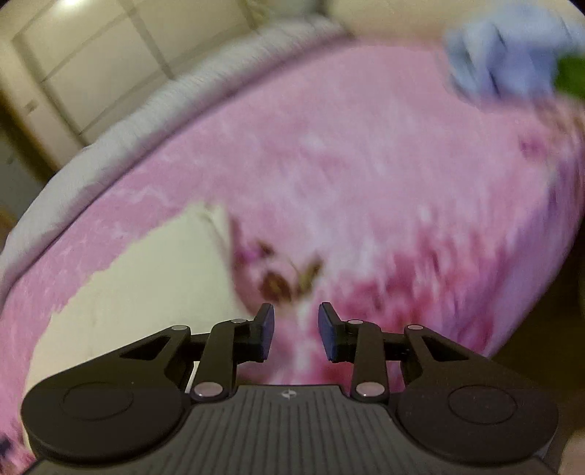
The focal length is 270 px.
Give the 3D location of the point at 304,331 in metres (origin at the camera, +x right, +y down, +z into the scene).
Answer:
(0.011, 0.068, 0.217)

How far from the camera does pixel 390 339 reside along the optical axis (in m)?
0.09

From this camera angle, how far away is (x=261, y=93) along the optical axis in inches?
29.61

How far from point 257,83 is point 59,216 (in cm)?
89.3

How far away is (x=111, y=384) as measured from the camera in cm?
5.0

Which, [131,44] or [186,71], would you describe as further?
[186,71]

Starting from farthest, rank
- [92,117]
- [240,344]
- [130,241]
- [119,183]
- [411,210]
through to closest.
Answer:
1. [92,117]
2. [119,183]
3. [130,241]
4. [411,210]
5. [240,344]

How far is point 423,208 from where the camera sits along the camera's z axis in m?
0.24

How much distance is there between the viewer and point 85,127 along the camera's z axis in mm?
1536

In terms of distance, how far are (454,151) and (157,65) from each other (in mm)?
2219

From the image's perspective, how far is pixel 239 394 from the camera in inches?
2.22

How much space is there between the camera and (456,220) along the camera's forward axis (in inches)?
8.70

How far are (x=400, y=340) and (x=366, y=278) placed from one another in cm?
13.6

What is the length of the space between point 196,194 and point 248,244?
0.758ft

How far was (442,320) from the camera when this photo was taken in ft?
0.60

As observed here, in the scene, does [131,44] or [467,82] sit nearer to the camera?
[467,82]

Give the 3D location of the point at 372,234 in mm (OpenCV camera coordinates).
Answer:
(77, -13, 252)

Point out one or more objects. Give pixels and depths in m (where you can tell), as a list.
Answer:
- blue garment (501, 59)
- blanket (365, 164): 0.328 m
